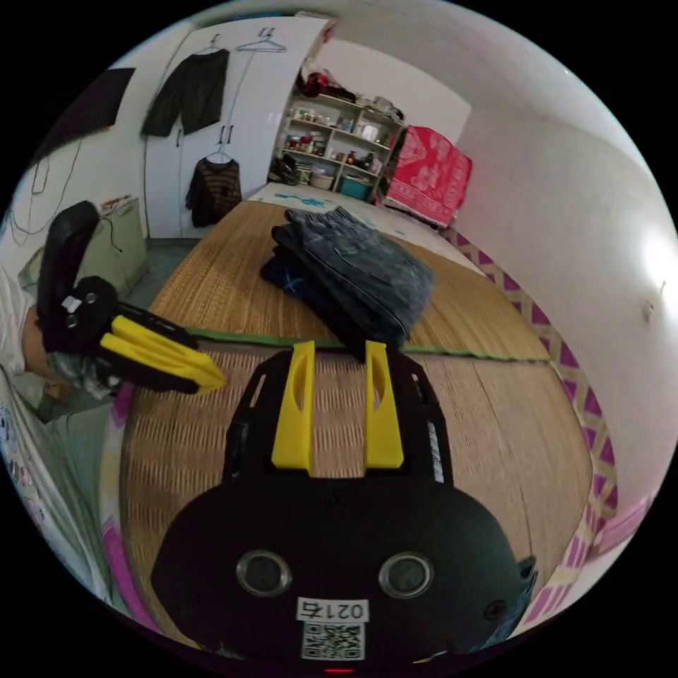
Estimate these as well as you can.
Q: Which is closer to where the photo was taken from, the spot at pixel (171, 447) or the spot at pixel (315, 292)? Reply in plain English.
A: Closer: the spot at pixel (171, 447)
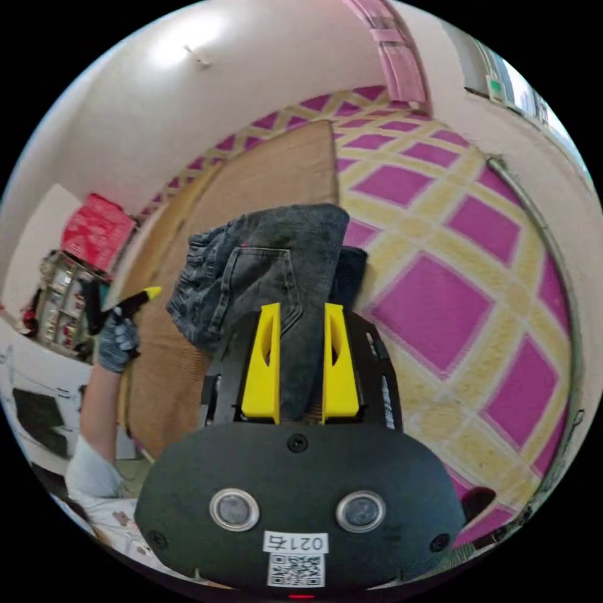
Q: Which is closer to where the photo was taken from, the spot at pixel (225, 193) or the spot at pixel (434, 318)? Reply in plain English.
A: Closer: the spot at pixel (434, 318)
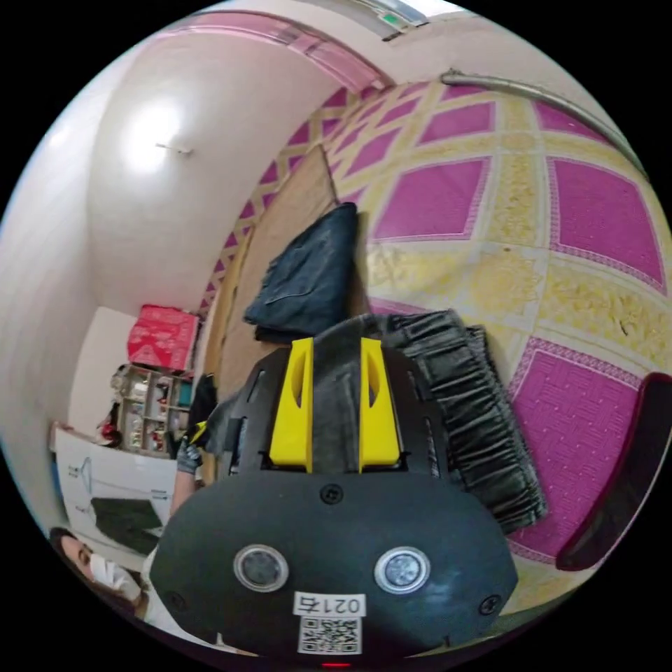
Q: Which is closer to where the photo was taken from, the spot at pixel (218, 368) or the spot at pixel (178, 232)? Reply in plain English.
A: Closer: the spot at pixel (218, 368)
